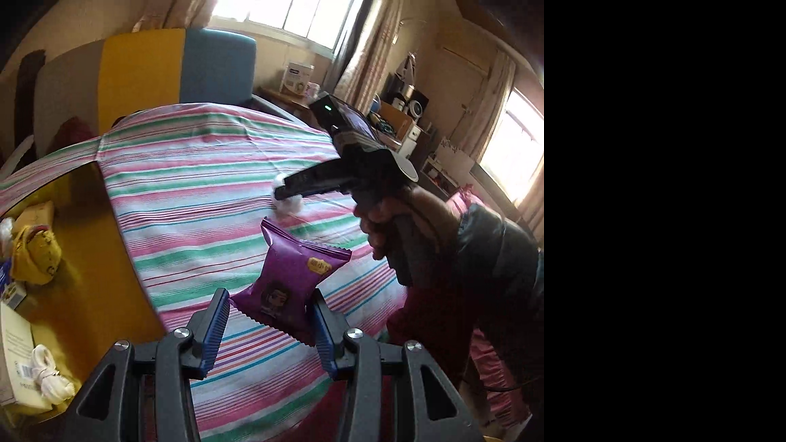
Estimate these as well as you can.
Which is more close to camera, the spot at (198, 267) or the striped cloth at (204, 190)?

spot at (198, 267)

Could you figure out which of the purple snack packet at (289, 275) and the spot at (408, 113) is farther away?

spot at (408, 113)

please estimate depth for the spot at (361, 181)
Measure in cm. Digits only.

16.3

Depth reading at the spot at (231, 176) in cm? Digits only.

33.8

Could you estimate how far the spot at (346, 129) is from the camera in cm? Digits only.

16.1

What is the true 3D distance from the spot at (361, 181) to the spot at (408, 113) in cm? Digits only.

246.7

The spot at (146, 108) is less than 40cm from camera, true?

no

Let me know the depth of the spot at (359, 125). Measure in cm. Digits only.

16.9

